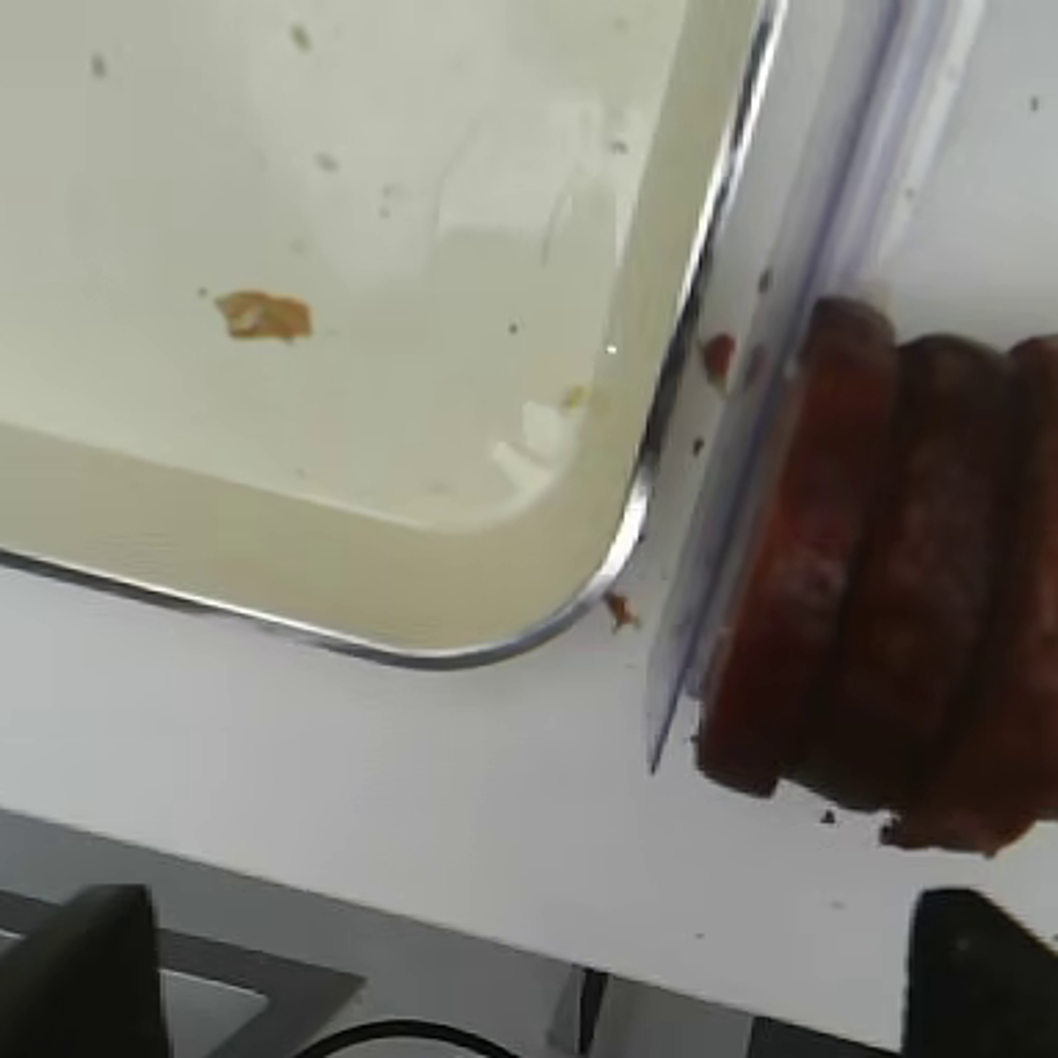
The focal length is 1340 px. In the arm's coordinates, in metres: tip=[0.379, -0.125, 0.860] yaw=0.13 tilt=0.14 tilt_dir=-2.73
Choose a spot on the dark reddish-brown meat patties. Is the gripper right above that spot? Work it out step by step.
Dark reddish-brown meat patties: pixel (970, 575)
Spot straight below the gripper: (615, 588)
Offset right in the image: about 0.040 m
Offset up in the image: about 0.028 m
Image right, in the arm's axes = (cos(yaw), sin(yaw)) = (cos(0.13), sin(0.13)) = (0.992, 0.130)
Image up, in the arm's axes = (-sin(yaw), cos(yaw)) = (-0.130, 0.992)
Move = offset right * image right + offset up * image up = 0.040 * (0.992, 0.130) + 0.028 * (-0.130, 0.992) = (0.036, 0.033) m
Target = tip + move = (0.379, -0.125) + (0.036, 0.033) = (0.415, -0.092) m
Distance to move = sqrt(0.036^2 + 0.033^2) = 0.049 m
Lined up (within 0.02 m)? 0.049 >= 0.02, so no
